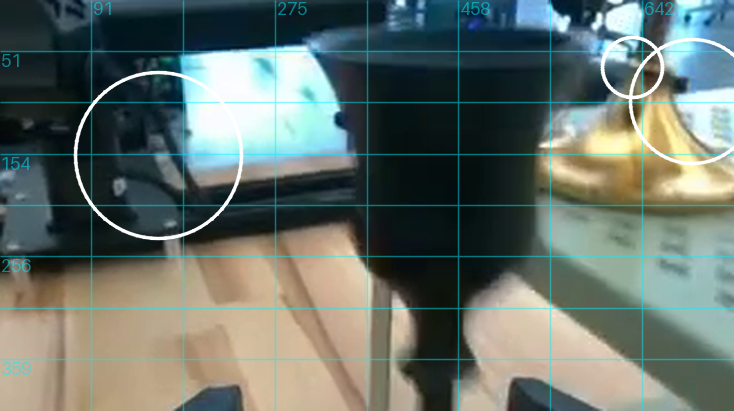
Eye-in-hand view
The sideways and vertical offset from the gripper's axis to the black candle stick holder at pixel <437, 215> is 0.4 cm to the right and 3.4 cm up.
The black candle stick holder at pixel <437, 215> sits 8.4 cm from the camera.
